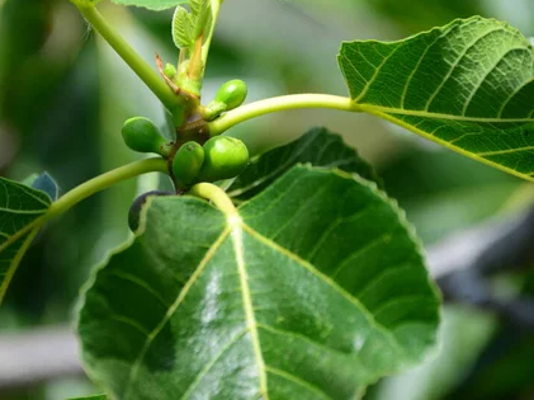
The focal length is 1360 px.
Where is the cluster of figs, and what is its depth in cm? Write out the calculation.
Position in the image: (194, 151)
Edges: (131, 149), (241, 141)
Size in the image = √((241 − 131)² + (149 − 141)²) = 110 px
Real size ≈ 2.9 cm
Depth = focal length × real size / size in the image = 1360 × 2.9 / 110 = 35.9 cm
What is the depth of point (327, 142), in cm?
41.9
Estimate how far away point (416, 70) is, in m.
0.352
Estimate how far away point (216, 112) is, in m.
0.365
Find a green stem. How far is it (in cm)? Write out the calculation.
Position in the image: (280, 106)
Edges: (209, 123), (349, 98)
Size in the image = √((349 − 209)² + (123 − 98)²) = 142 px
Real size ≈ 3.8 cm
Depth = focal length × real size / size in the image = 1360 × 3.8 / 142 = 36.4 cm
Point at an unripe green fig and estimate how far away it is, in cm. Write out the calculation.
Position in the image: (223, 159)
Edges: (198, 177), (244, 144)
Size in the image = √((244 − 198)² + (177 − 144)²) = 57 px
Real size ≈ 1.5 cm
Depth = focal length × real size / size in the image = 1360 × 1.5 / 57 = 35.8 cm
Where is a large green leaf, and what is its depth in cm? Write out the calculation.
Position in the image: (299, 154)
Edges: (230, 184), (355, 150)
Size in the image = √((355 − 230)² + (184 − 150)²) = 130 px
Real size ≈ 4.0 cm
Depth = focal length × real size / size in the image = 1360 × 4.0 / 130 = 41.8 cm
